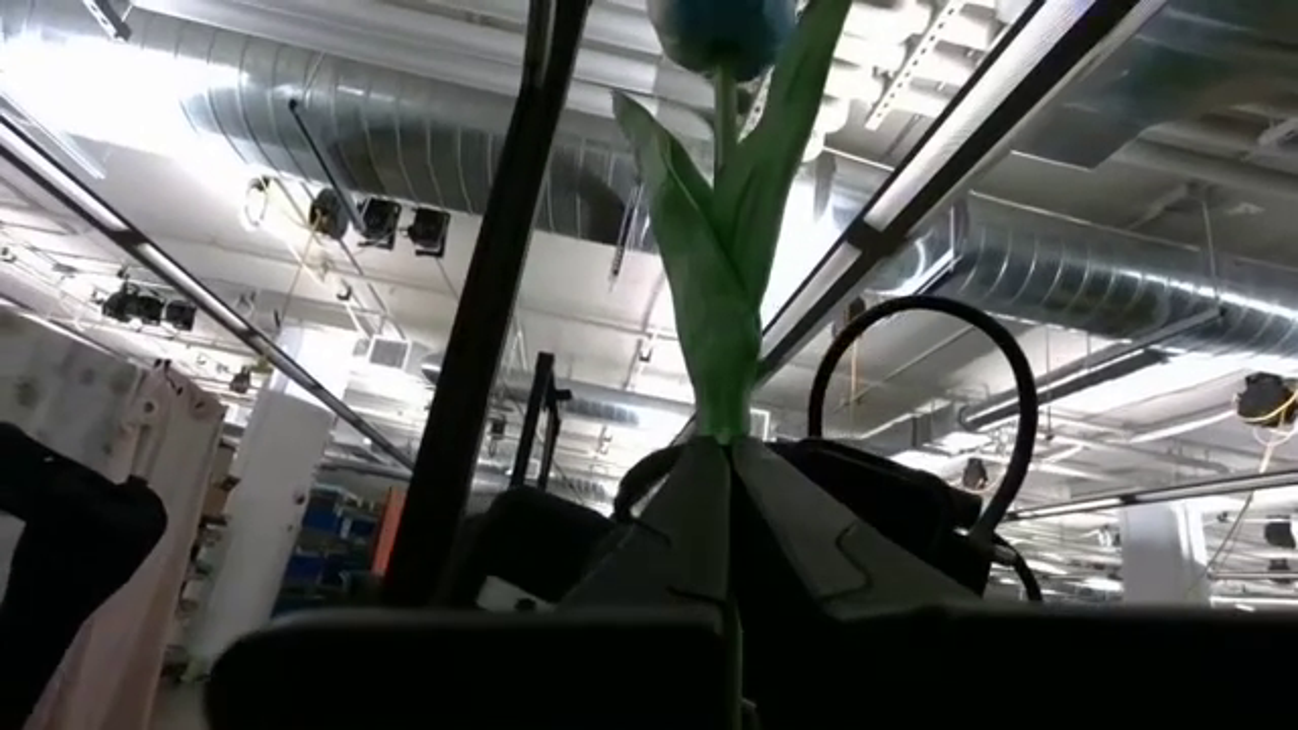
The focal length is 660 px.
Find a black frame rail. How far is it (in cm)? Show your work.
Pixel: (508, 234)
Opposite edges: (461, 295), (512, 308)
Size in pixels = sqrt((512 - 461)**2 + (308 - 295)**2) = 53 px
Actual size ~ 3.9 cm
Distance = focal length * actual size / size in pixels = 660 * 3.9 / 53 = 48.6 cm
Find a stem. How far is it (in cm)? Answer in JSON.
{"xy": [727, 80], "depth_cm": 12.8}
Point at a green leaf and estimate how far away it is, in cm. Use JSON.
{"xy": [755, 181], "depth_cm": 11.4}
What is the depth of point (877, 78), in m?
2.063
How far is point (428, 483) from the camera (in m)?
0.448
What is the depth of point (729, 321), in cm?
10.9
